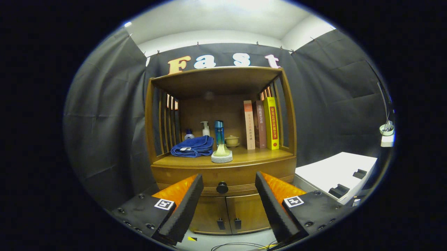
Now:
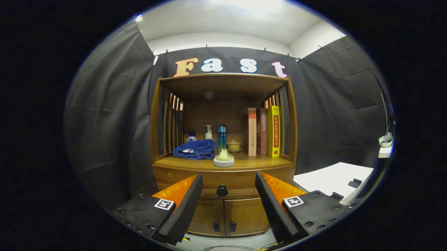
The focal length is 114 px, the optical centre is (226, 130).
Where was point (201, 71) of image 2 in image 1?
[194, 68]
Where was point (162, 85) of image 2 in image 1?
[154, 85]
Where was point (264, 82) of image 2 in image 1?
[257, 74]
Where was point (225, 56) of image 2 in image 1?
[217, 52]
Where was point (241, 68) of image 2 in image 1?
[235, 63]
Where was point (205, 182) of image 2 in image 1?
[204, 180]
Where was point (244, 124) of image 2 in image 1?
[241, 118]
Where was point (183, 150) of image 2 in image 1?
[180, 149]
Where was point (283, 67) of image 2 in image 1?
[276, 60]
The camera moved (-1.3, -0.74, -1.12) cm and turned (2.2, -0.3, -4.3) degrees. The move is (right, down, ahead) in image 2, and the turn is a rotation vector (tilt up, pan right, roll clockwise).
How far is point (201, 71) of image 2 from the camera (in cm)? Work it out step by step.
Match in image 1: (194, 68)
Lens distortion: too large to triangulate
Depth by eye ≈ 111.4 cm
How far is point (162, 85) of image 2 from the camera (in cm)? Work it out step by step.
Match in image 1: (154, 85)
Lens distortion: too large to triangulate
Depth by eye ≈ 42.0 cm
